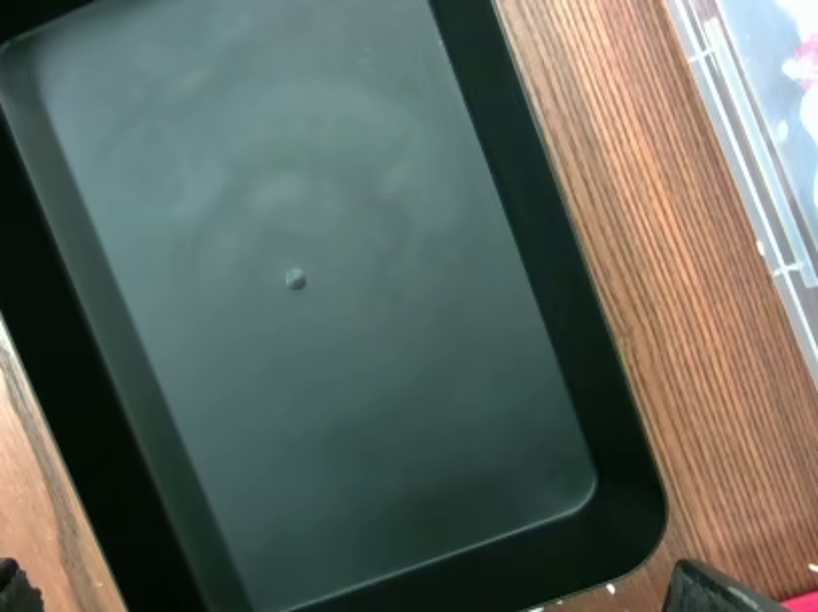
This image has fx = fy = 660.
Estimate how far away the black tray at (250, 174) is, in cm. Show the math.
Actual size ~ 19.3 cm
Edges: (30, 370), (555, 183)
Size in the image = sqrt((555 - 30)**2 + (370 - 183)**2) = 557 px
Depth = focal length * actual size / size in the image = 660 * 19.3 / 557 = 22.9 cm
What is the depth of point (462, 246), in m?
0.251
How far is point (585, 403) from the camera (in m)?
0.250
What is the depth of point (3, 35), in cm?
24.6
